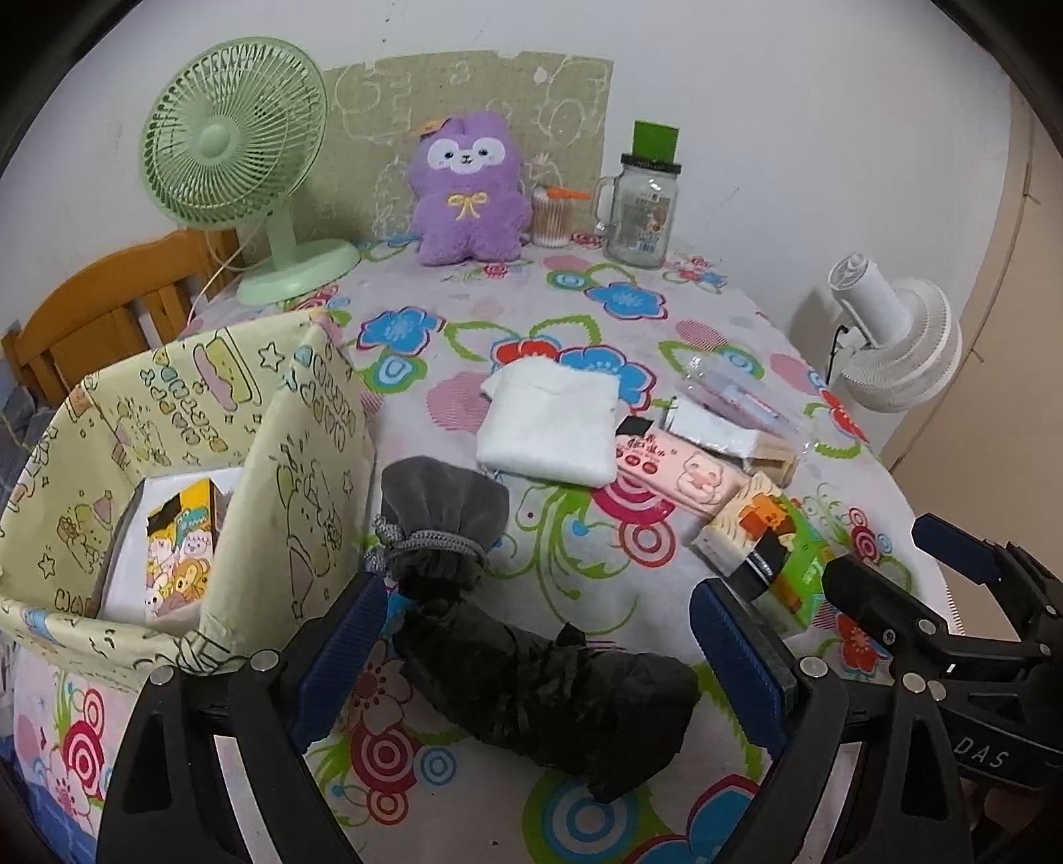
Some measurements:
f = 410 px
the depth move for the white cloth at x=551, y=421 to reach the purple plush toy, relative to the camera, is farther
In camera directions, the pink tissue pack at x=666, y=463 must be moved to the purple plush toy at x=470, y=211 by 0.14 metres left, 0.28 metres up and 0.16 metres forward.
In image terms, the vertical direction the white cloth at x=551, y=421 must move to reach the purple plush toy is up.
